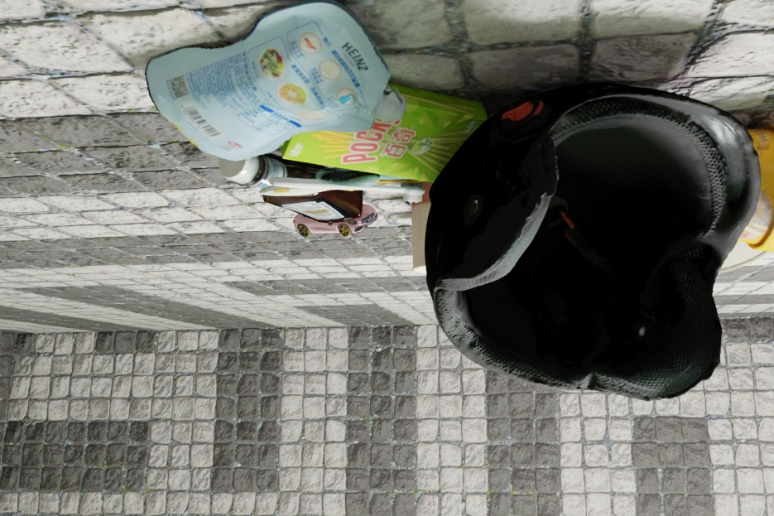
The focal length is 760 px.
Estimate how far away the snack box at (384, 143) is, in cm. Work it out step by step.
Edge pixels: (281, 155), (486, 116)
Real size ~ 17.4 cm
Size in pixels = sqrt((486 - 281)**2 + (155 - 116)**2) = 209 px
Distance = focal length * real size / size in pixels = 760 * 17.4 / 209 = 63.3 cm
